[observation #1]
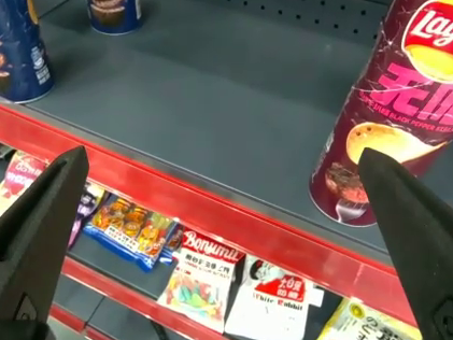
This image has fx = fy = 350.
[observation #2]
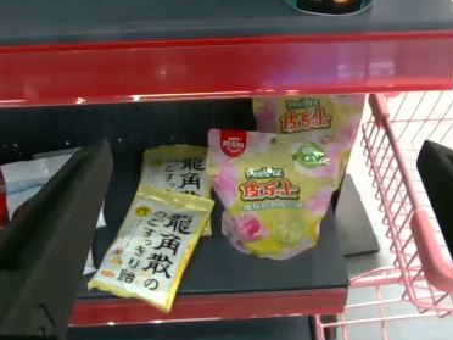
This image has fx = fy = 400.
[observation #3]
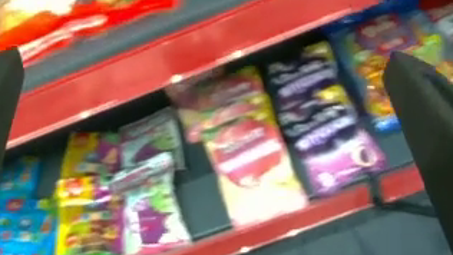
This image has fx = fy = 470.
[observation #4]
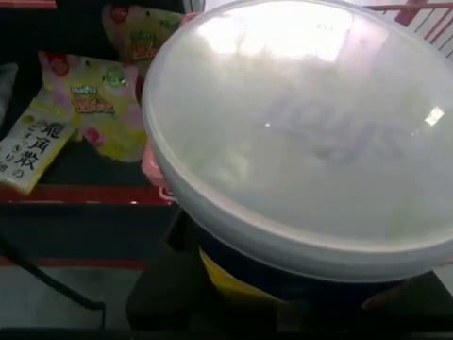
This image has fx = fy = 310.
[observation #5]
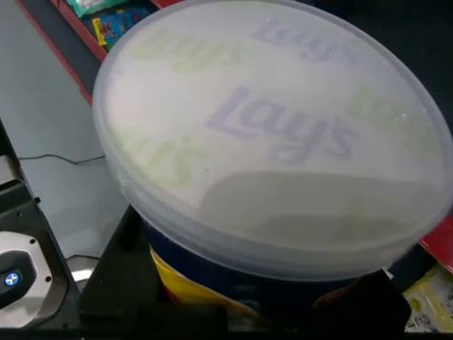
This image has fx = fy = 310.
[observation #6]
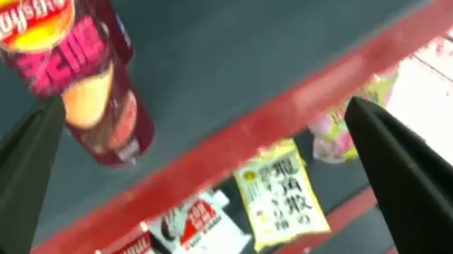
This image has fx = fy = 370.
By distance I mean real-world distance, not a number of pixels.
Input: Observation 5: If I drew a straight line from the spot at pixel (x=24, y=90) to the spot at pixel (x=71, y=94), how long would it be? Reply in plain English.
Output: I'd say 240 mm.
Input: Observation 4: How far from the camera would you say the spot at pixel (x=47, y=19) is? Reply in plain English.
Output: That's 633 mm.
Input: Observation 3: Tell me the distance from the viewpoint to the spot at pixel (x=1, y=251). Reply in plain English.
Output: Estimated at 753 mm.
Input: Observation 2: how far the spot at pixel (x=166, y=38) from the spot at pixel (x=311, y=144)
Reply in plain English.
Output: About 293 mm apart.
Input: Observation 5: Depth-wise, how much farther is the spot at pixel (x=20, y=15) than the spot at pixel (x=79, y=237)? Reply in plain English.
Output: The spot at pixel (x=20, y=15) is 526 mm farther back.
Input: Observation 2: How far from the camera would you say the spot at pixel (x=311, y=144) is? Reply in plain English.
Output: It's roughly 511 mm from the lens.
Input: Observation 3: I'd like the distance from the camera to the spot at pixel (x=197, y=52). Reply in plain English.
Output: Estimated at 382 mm.
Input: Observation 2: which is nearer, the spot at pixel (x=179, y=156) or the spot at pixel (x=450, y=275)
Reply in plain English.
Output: That would be the spot at pixel (x=450, y=275).
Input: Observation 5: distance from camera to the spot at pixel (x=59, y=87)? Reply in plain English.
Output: About 1514 mm from the camera.
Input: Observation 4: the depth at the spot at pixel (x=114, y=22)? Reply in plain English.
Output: Close to 583 mm.
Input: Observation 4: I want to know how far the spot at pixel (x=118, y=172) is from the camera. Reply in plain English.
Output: Maybe 627 mm.
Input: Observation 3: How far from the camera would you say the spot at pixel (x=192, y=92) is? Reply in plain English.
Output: 844 mm.
